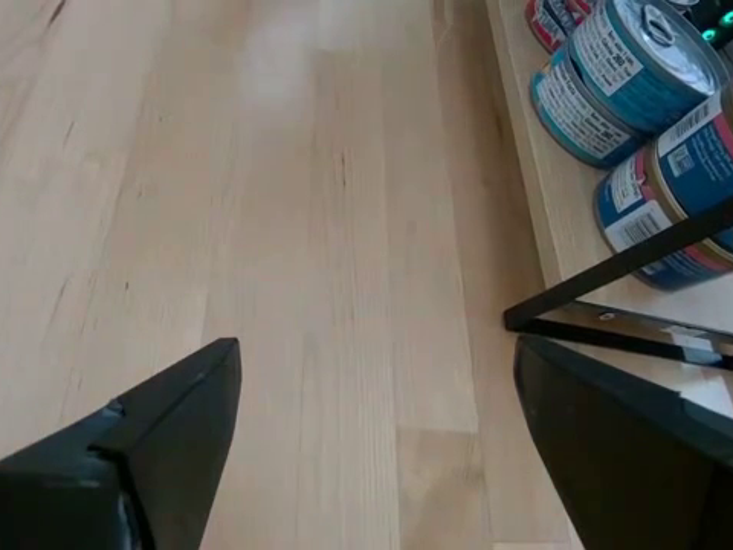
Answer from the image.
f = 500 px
### Okay, point [599, 84] versus point [410, 64]: which one's closer to the camera?
Pretty sure it's point [599, 84].

### Are the camera and point [20, 268] separated by more than 30 centimetres? Answer yes or no.
No.

### Let me know the depth of point [527, 466]. Measure in centimeters.
Roughly 25.5 centimetres.

